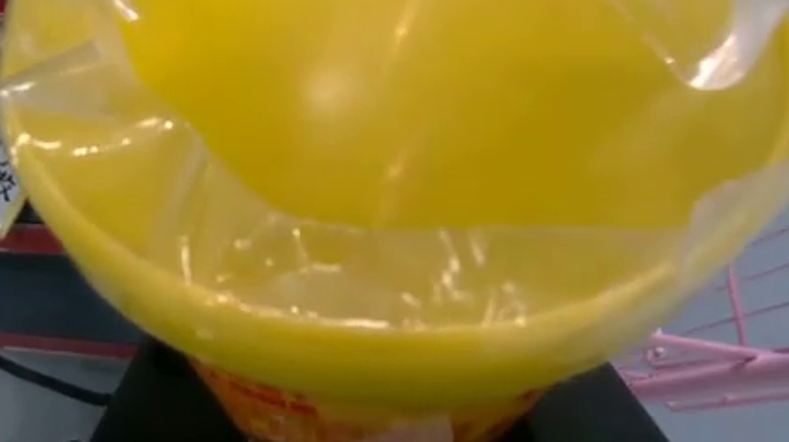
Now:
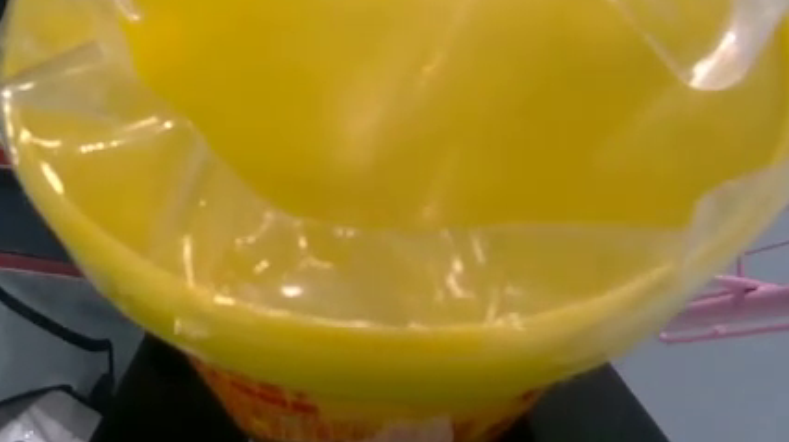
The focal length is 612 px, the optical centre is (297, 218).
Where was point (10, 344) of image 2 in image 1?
[5, 427]
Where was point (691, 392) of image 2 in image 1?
out of view
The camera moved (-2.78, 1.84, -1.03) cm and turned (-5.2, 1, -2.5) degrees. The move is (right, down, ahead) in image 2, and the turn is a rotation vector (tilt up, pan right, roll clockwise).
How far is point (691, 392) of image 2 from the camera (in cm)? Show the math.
Match in image 1: out of view, so can't triangulate
Depth by eye ~ 112.4 cm
